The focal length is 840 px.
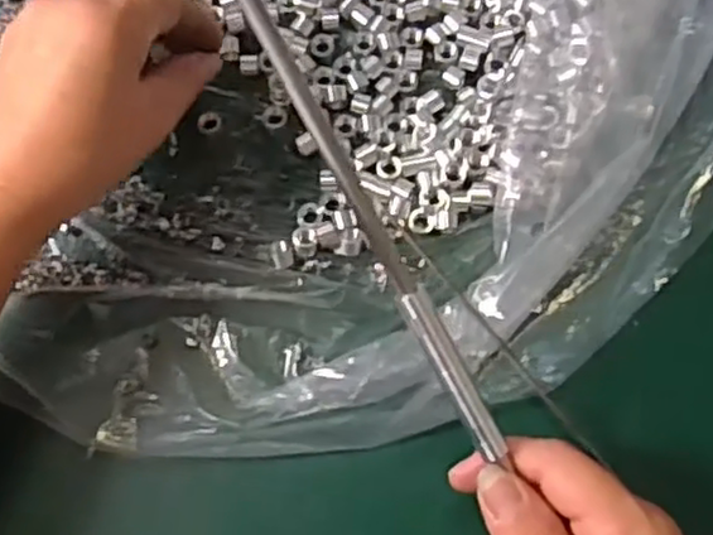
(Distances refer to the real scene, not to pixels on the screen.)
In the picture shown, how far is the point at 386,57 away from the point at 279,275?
124 mm

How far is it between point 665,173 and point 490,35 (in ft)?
0.36

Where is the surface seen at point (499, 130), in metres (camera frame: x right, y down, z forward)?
(0.068, -0.065, 0.395)

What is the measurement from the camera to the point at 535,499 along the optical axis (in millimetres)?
318

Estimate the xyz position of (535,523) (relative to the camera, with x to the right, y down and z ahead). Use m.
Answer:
(0.066, 0.094, 0.313)

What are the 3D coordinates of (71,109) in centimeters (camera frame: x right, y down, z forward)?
(-11.0, -6.1, 32.4)

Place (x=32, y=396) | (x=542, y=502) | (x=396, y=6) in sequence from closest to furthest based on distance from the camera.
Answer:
(x=542, y=502), (x=32, y=396), (x=396, y=6)

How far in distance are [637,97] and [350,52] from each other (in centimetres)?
14.2

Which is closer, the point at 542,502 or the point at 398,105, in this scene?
the point at 542,502

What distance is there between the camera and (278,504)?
0.38 metres

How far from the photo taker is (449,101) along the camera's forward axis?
40.8 cm

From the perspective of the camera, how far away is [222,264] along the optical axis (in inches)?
15.52

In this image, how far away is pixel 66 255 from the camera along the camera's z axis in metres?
0.40

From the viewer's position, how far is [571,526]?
1.044 ft

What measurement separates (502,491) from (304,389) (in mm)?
104

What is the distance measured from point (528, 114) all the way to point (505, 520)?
188 mm

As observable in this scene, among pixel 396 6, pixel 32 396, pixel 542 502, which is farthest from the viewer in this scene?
pixel 396 6

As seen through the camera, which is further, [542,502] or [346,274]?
[346,274]

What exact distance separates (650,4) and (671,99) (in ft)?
0.17

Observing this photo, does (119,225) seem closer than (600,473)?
No

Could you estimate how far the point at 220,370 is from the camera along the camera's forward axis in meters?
0.39

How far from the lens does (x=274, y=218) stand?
0.41 meters

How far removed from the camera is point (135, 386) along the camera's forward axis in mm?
388
